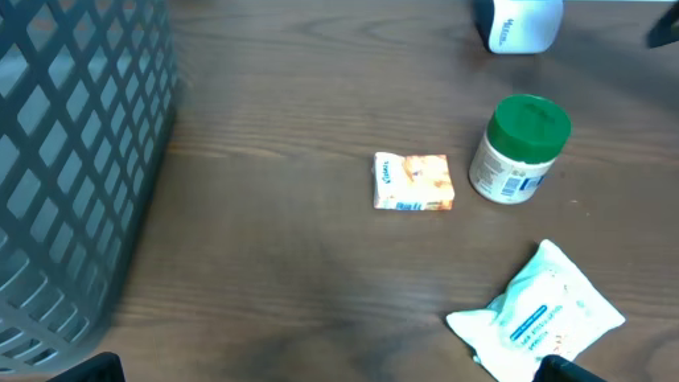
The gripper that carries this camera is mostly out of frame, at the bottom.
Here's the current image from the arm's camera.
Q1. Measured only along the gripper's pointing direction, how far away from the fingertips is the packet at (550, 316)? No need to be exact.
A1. 19 cm

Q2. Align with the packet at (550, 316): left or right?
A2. right

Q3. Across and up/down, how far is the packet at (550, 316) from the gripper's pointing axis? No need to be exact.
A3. right by 17 cm, then down by 13 cm

